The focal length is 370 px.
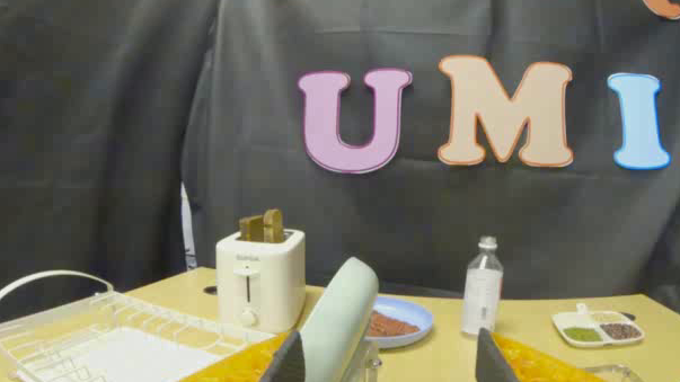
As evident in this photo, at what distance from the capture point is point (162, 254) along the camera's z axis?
3.290 ft

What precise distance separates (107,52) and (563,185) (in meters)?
1.271

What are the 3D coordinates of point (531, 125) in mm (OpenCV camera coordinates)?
(489, -199, 849)

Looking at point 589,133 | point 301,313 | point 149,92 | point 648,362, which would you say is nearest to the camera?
point 648,362

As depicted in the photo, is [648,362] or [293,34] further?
[293,34]

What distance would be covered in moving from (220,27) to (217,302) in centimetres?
90.5

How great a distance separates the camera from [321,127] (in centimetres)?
98.1

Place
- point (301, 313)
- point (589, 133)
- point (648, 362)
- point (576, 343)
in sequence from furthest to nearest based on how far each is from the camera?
1. point (589, 133)
2. point (301, 313)
3. point (576, 343)
4. point (648, 362)

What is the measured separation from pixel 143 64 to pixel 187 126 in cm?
26.7

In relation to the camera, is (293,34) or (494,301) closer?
(494,301)

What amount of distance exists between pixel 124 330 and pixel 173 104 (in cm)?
76.1

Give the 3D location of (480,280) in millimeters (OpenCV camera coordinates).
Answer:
(227, 169, 557)

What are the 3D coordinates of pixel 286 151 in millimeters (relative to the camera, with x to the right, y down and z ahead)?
(-148, -123, 1002)

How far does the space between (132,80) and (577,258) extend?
132.3cm

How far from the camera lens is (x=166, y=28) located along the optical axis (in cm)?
91.2

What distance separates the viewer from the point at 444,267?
3.055ft

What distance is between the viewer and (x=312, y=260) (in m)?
1.019

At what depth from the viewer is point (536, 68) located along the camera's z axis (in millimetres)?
836

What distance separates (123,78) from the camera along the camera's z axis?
831 millimetres

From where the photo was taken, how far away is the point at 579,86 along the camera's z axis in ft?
2.659

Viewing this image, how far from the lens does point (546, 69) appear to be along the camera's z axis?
829mm

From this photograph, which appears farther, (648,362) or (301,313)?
(301,313)

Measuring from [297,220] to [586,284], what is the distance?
2.685 feet
